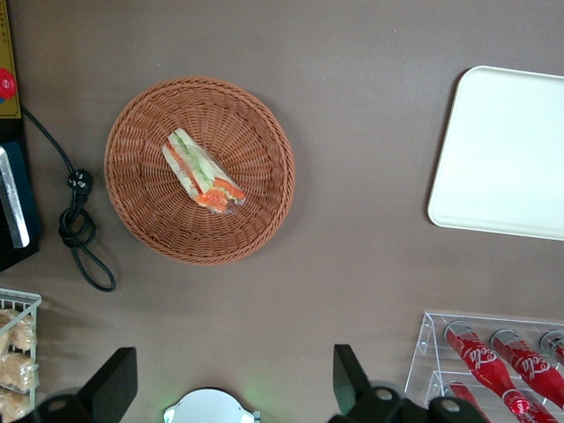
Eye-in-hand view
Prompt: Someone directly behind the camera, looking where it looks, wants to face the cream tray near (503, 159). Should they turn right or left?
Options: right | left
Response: right

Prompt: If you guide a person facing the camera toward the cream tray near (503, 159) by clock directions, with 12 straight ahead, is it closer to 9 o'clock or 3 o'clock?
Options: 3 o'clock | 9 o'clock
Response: 9 o'clock

